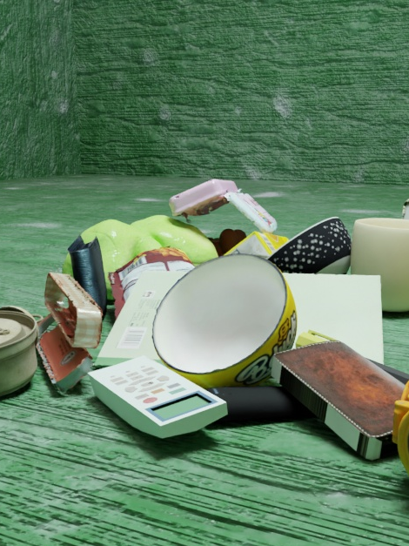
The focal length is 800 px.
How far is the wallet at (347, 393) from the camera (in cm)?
56.7
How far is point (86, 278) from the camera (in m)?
0.848
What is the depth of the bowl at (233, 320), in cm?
64.8
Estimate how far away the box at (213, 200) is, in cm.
109.1
